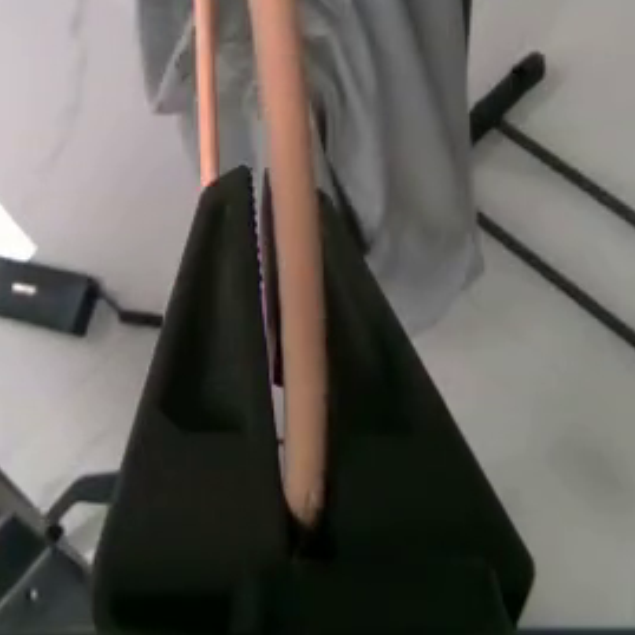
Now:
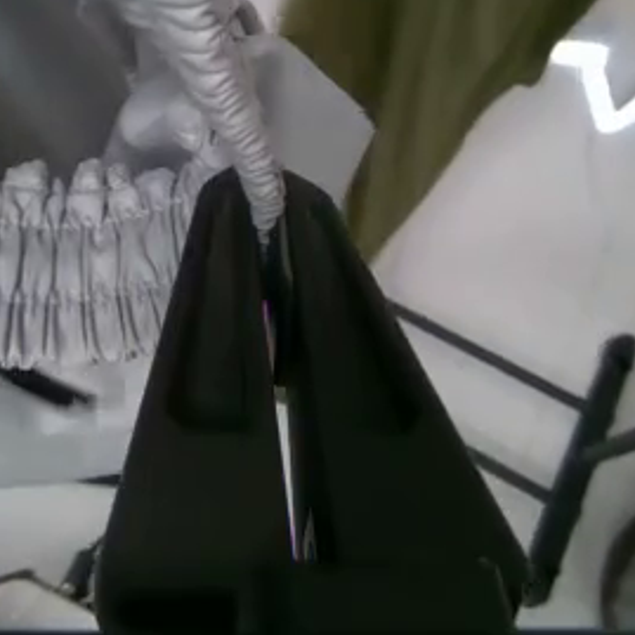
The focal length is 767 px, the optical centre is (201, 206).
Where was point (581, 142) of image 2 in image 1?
out of view
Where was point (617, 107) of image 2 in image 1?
out of view
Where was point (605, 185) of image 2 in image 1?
out of view
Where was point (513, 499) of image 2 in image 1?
out of view
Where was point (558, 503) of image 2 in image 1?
out of view
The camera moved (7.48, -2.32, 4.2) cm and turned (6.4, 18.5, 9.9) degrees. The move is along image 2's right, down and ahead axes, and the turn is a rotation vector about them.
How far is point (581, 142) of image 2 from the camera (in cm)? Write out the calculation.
Same point in image 1: out of view, so can't triangulate
Depth by eye: about 131.3 cm
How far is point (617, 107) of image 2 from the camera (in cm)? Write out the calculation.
Same point in image 1: out of view, so can't triangulate
Depth by eye: about 133.8 cm
